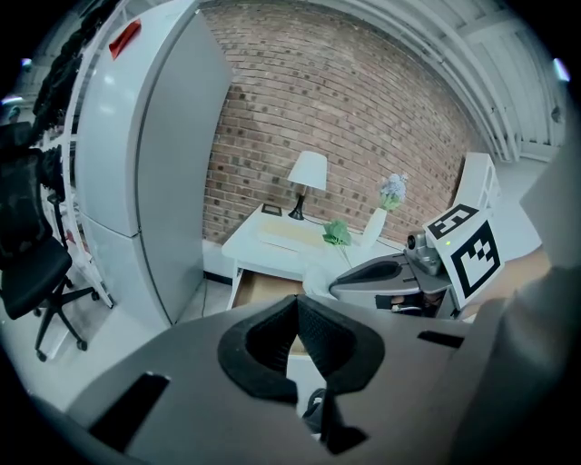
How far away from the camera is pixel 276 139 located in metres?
0.746

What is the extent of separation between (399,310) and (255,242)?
1.270 feet

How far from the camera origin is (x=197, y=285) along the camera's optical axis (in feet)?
3.043

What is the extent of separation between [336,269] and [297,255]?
0.430ft

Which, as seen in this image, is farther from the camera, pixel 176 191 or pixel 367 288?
pixel 176 191

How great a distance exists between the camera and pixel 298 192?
2.901 ft

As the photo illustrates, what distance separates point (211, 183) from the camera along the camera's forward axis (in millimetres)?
818

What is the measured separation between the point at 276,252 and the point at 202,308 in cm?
86.7

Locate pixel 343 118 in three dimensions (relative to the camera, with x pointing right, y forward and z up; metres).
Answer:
(0.326, 0.704, 0.717)

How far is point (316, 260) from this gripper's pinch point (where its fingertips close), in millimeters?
332

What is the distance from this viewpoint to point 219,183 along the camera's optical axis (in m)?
0.824

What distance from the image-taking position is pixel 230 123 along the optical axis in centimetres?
68.5

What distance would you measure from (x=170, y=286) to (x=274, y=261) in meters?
0.671

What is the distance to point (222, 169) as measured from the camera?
2.602ft

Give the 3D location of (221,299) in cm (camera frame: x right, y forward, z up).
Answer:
(-55.0, 93.7, -53.7)

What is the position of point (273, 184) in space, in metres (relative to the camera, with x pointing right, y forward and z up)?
(-0.121, 0.854, 0.295)

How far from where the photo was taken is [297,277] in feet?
1.458

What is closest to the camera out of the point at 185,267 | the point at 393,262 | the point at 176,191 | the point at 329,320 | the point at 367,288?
the point at 329,320

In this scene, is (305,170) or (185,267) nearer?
(305,170)

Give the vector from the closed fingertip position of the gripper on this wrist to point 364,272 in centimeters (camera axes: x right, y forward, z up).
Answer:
(9.0, 6.0, -0.3)

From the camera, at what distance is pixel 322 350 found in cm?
7.1

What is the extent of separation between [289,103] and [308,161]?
439mm

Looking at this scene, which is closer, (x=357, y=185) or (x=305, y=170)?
(x=305, y=170)

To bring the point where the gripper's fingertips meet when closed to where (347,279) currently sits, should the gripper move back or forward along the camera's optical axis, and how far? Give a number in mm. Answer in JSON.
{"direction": "forward", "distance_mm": 59}

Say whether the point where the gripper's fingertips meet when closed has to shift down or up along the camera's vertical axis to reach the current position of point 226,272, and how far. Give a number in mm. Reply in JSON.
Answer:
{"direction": "down", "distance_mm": 299}

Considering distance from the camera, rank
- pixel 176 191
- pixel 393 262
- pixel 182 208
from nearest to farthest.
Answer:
pixel 393 262
pixel 176 191
pixel 182 208

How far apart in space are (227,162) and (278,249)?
71.4 cm
